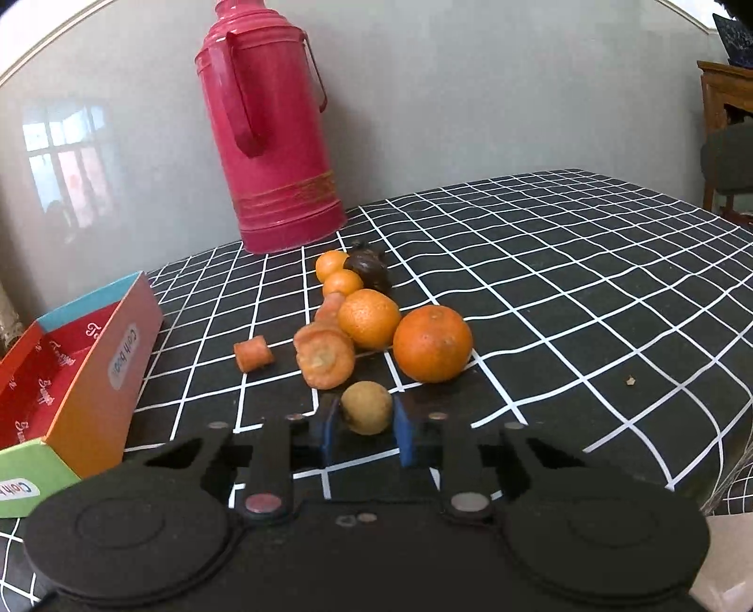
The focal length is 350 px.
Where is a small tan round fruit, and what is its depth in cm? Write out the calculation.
Location: (365, 406)
Opposite edges: (366, 381), (366, 436)
Apparent size = 436 - 381 = 55 px
Real size ≈ 2.4 cm
Depth = focal length × real size / apparent size = 350 × 2.4 / 55 = 15.3 cm
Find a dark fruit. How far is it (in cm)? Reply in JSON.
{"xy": [367, 269], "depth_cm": 26.1}
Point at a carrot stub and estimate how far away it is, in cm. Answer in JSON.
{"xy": [253, 353], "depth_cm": 21.4}
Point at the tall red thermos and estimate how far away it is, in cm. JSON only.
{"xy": [270, 127], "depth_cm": 34.4}
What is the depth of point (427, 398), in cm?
17.2
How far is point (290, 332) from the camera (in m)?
0.254
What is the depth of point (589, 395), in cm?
14.7
